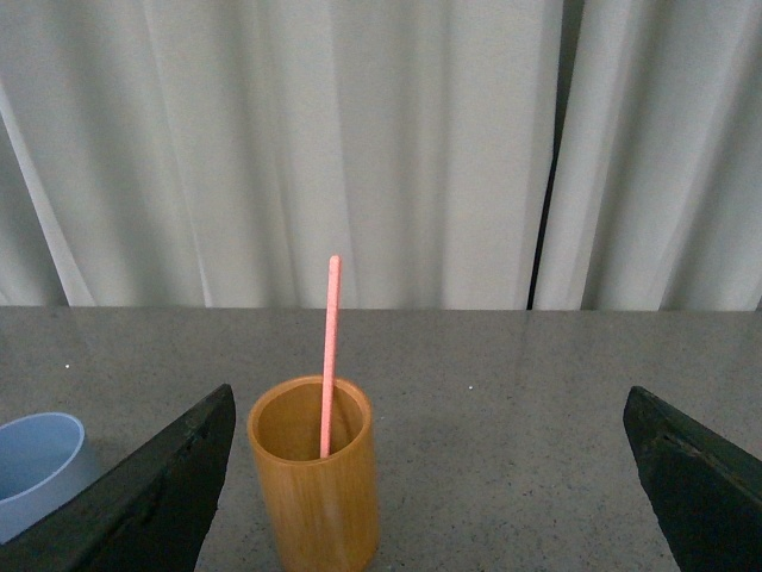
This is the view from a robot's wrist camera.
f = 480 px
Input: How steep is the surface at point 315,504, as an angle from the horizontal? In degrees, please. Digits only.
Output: 89
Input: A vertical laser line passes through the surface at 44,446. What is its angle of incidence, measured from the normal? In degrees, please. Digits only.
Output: 77
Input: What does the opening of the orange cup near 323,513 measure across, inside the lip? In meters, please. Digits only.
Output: 0.07
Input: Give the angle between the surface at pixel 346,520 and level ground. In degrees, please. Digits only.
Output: 90
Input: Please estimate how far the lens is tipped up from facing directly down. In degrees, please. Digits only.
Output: 61
